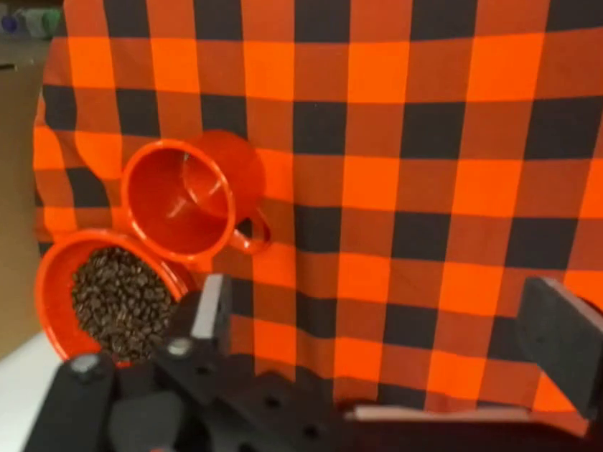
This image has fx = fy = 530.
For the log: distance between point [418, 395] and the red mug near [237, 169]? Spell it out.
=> twenty-five centimetres
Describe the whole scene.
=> A red mug lies on its side on a checkered cloth, next to a red bowl holding dark coffee beans. Black gripper parts show along the bottom and right of the view. Most of the cloth is otherwise empty.
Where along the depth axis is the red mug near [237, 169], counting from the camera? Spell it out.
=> thirty-eight centimetres
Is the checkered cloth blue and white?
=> No, the checkered cloth is orange-red and black.
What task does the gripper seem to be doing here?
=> It seems to be working with a mug and a bowl of coffee beans, perhaps to pour the beans from one to the other.
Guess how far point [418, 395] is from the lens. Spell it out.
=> forty-six centimetres
